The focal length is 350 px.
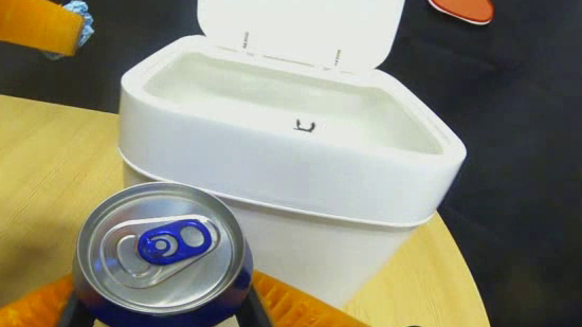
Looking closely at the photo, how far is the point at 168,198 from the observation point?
0.373ft

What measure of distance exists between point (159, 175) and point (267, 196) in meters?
0.06

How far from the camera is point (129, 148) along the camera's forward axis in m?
0.18

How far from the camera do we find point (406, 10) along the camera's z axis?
1.711 ft

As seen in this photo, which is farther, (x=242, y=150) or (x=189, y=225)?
(x=242, y=150)

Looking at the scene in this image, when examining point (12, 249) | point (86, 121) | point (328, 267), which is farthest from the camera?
point (86, 121)

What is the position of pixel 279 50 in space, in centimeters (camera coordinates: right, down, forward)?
(-0.6, -12.4, 31.8)

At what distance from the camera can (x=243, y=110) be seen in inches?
13.94

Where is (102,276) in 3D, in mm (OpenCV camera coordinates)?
(-57, 44, 91)

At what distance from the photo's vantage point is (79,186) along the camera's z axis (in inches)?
17.20

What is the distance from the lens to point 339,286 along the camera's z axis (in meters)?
0.24

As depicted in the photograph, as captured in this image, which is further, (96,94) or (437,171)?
(96,94)

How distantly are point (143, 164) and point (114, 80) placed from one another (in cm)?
53.7

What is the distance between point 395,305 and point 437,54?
1.597 ft

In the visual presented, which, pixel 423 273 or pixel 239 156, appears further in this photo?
pixel 423 273

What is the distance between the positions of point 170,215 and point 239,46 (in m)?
0.25

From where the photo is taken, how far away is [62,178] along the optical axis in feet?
1.44

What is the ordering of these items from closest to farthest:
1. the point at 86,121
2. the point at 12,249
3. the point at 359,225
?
the point at 359,225 → the point at 12,249 → the point at 86,121

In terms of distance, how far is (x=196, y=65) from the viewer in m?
0.30

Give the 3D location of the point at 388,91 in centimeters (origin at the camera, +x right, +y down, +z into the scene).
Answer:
(9.4, -6.9, 29.5)

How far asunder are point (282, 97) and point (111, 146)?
0.38m

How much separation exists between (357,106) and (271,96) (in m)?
0.09

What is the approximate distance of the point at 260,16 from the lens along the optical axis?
0.30 meters
